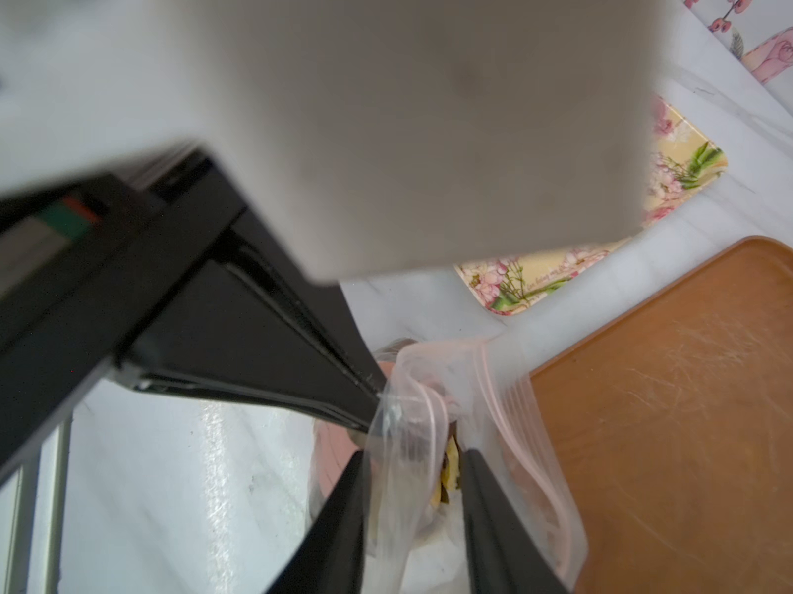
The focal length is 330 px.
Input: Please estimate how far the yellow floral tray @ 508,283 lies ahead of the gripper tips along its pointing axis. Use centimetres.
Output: 16.9 centimeters
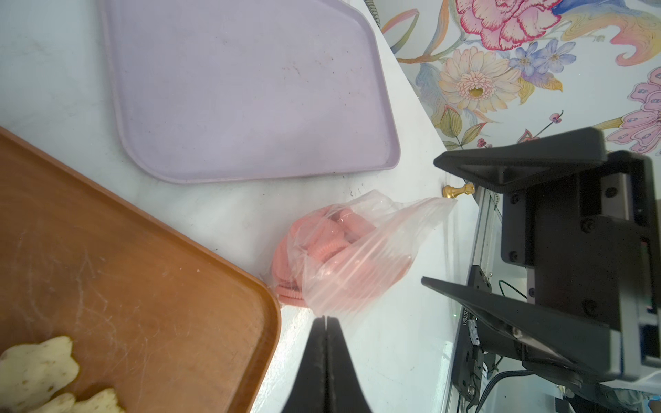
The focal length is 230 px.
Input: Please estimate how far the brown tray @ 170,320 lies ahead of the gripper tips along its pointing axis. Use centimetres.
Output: 4.0 centimeters
